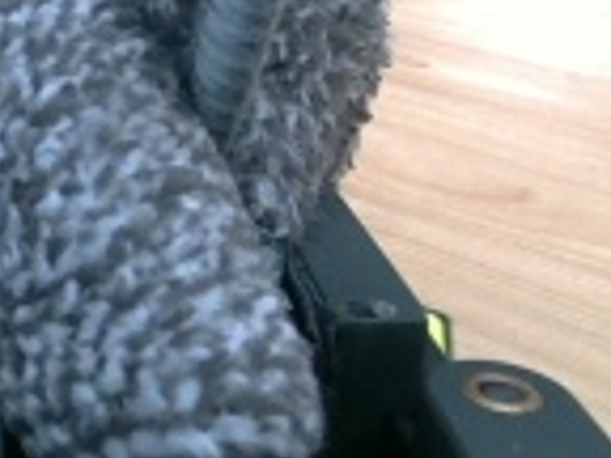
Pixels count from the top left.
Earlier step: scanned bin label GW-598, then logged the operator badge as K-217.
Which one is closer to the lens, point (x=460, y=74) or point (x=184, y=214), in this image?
Point (x=184, y=214)
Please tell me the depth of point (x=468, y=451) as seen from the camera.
70 mm
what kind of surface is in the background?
It's a smooth surface with a wood-grain look.
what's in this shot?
A blurry close-up of fluffy mottled fabric pressed against black gripper hardware, with a light wood-grain surface behind.
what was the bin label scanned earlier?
GW-598
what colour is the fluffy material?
It's a mottled grey.
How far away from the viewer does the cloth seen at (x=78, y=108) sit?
71 mm
